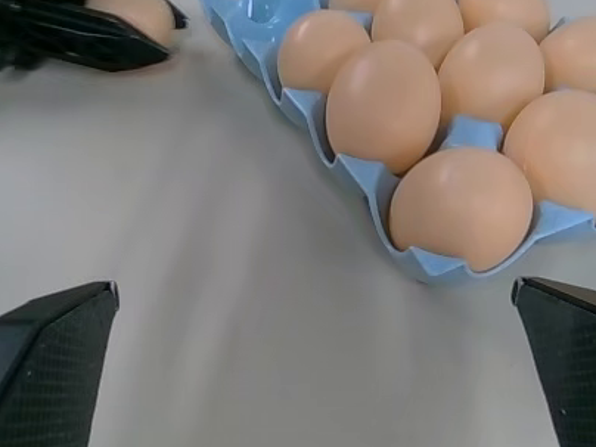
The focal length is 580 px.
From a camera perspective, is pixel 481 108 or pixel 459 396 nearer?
pixel 459 396

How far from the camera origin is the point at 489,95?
8.65 inches

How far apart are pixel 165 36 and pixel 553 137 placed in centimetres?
20.4

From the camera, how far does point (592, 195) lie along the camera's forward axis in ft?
0.628

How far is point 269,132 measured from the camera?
0.276m

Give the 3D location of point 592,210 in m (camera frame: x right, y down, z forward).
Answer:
(0.097, -0.004, 0.193)

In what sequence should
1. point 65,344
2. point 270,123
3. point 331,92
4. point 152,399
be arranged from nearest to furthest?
point 65,344
point 152,399
point 331,92
point 270,123

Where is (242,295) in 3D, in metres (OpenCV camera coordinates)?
(-0.019, 0.025, 0.203)

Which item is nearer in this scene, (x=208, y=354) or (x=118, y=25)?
(x=208, y=354)

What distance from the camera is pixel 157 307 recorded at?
0.652ft

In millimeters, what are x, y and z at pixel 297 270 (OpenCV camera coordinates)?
(0, 17, 212)

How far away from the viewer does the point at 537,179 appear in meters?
0.193

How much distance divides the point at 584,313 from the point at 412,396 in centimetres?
10.1

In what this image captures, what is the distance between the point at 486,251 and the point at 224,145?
0.442ft

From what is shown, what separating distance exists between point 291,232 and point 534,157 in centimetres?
9.0

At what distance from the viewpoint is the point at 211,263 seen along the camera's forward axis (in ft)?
0.703

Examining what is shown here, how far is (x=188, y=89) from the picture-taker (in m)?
0.304

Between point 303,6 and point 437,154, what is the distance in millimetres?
143

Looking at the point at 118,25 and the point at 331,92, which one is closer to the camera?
the point at 331,92

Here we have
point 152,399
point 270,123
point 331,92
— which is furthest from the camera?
point 270,123

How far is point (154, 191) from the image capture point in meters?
0.243

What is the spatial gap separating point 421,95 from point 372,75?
19 mm

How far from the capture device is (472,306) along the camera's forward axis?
20.1cm
